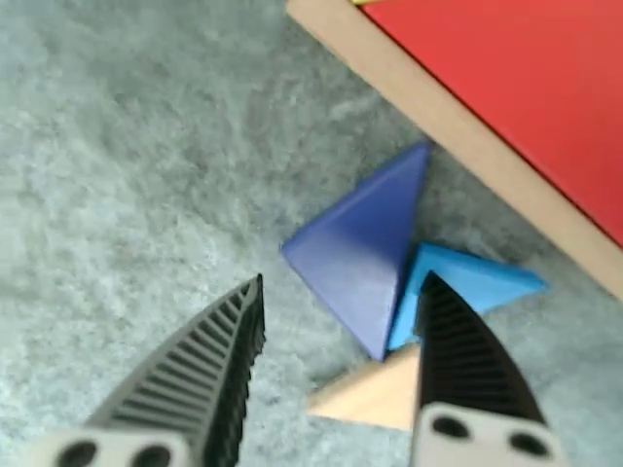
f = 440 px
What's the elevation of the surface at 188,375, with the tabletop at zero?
It's 0.048 m up.
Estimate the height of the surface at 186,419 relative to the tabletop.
It's 0.059 m up.
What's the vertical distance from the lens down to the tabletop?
The camera is at 0.116 m.
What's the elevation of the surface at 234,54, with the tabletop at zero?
Its height is 0.000 m.
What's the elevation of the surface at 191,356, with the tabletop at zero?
It's 0.043 m up.
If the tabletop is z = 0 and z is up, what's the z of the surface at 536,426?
It's 0.061 m up.
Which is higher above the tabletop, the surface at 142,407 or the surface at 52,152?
The surface at 142,407 is higher.
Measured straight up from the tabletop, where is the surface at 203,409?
Its height is 0.056 m.
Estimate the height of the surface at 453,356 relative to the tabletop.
It's 0.041 m up.
